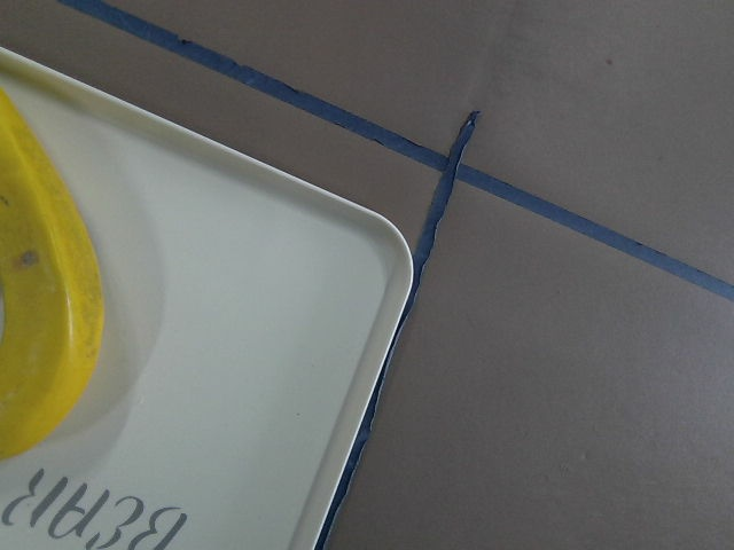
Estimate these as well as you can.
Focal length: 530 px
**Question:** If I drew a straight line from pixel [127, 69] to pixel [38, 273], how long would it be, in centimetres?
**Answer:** Approx. 11.9 centimetres

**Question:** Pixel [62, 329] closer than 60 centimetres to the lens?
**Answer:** Yes

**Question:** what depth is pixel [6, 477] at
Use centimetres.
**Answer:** Approx. 25.9 centimetres

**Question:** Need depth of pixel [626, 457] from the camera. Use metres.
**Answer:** Approx. 0.341 metres

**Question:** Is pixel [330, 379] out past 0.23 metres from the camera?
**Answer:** Yes

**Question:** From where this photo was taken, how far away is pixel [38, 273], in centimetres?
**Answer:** Approx. 23.8 centimetres

